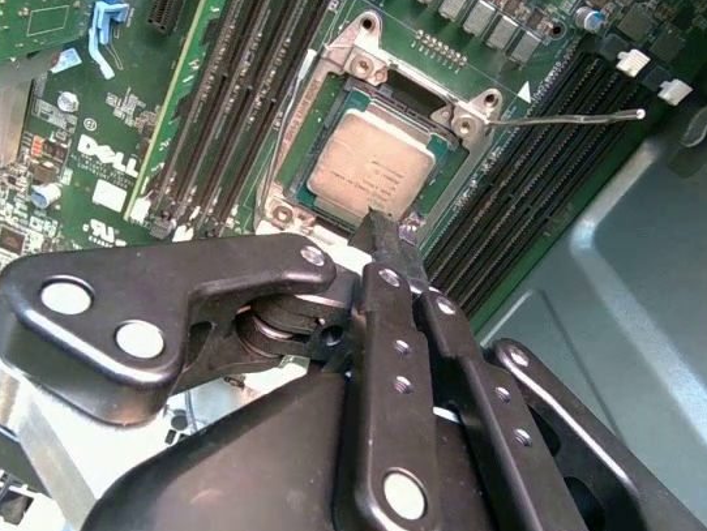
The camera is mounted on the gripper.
**From the camera, how far is the point at (407, 21)?
A. 19.0 cm B. 30.5 cm**
A.

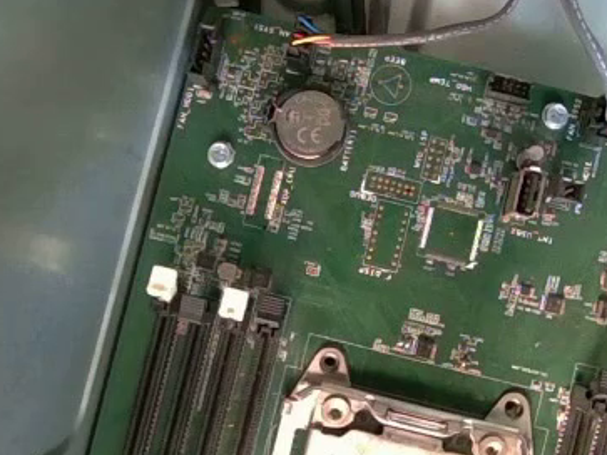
**From the camera, how far is the point at (412, 419)?
A. 18.4 cm B. 6.2 cm C. 10.7 cm D. 3.6 cm**
A.

